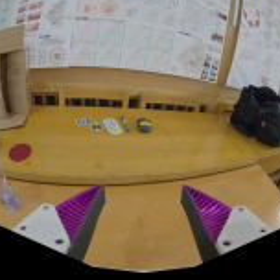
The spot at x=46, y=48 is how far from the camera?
0.567 m
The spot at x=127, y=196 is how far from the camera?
0.444 m
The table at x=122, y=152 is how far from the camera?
0.526 m
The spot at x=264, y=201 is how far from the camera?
0.446 m
